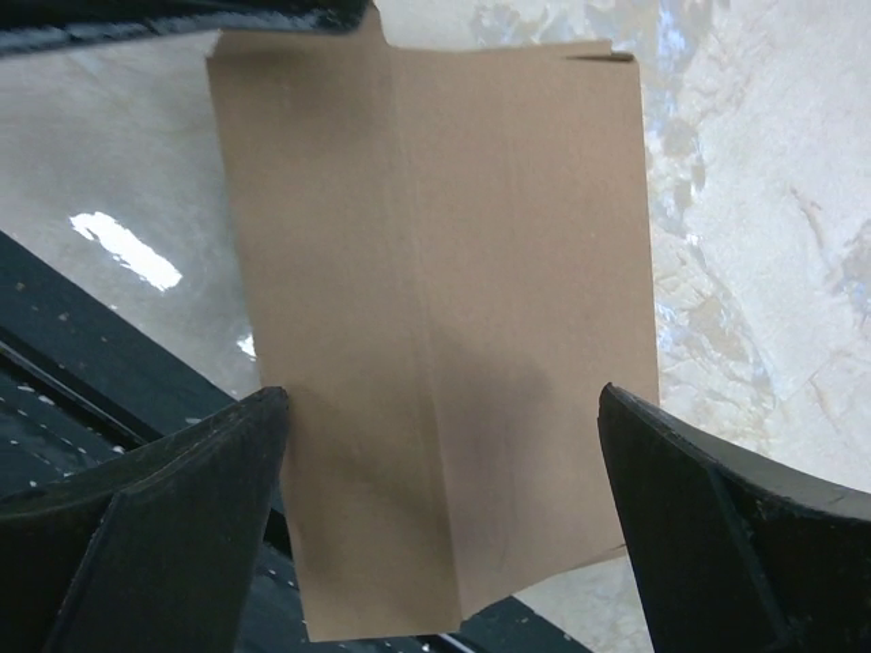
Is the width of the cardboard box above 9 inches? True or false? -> false
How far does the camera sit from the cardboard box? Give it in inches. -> about 6 inches
